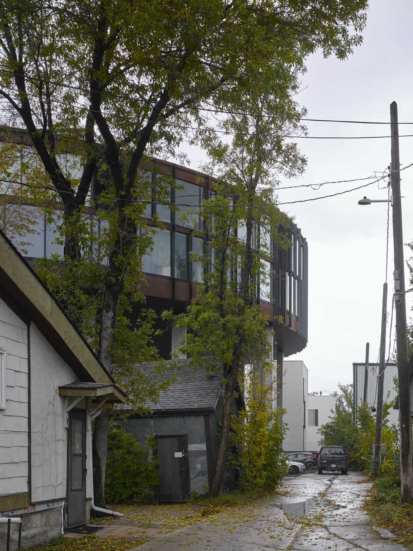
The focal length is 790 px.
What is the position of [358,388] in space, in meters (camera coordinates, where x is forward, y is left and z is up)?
(66.49, -12.76, -9.45)

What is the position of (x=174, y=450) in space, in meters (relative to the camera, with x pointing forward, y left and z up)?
(24.17, 0.95, -5.24)

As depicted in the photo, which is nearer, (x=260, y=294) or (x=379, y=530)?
(x=379, y=530)

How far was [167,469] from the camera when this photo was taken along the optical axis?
24.2 meters

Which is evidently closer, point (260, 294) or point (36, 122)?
point (36, 122)

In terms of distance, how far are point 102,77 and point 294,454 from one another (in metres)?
42.7

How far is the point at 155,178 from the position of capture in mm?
20524

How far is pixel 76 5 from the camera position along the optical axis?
15.7m

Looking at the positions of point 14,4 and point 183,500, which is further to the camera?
point 183,500

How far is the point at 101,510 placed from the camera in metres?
17.3

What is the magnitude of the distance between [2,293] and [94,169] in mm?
7776

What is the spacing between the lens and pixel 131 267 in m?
19.1

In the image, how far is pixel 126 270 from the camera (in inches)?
752

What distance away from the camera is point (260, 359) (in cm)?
2747

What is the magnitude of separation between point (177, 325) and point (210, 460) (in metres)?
4.50

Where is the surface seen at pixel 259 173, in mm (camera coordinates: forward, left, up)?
(25625, -1726, 3344)

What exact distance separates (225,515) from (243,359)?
7737 millimetres

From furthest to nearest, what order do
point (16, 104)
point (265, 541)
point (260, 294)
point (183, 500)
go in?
point (260, 294) → point (183, 500) → point (16, 104) → point (265, 541)

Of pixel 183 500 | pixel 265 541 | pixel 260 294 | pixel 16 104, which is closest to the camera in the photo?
pixel 265 541

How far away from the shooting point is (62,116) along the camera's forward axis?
1849 centimetres

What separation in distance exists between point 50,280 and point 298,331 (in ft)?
107

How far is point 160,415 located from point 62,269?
680cm

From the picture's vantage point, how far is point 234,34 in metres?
14.7
